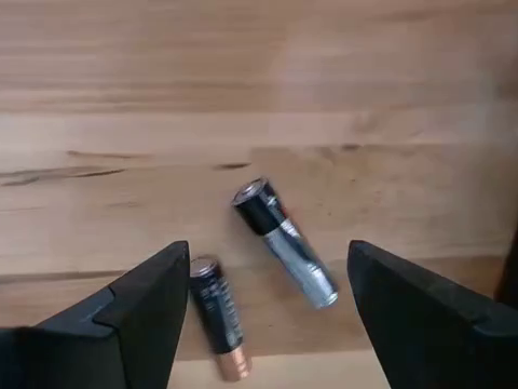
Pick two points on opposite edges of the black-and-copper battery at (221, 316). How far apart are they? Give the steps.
True size: about 1.4 cm
Edge pixels: (202, 323), (237, 312)
Size in the image = sqrt((237 - 202)^2 + (323 - 312)^2) = 37 px
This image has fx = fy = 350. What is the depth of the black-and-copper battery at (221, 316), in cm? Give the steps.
Distance = focal length * true size / size in the image = 350 * 1.4 / 37 = 13.2 cm
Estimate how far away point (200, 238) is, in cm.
12.8
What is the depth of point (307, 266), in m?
0.126
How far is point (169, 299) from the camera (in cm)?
8.4
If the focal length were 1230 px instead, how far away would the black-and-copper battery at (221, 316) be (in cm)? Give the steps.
Distance = focal length * true size / size in the image = 1230 * 1.4 / 37 = 46.5 cm
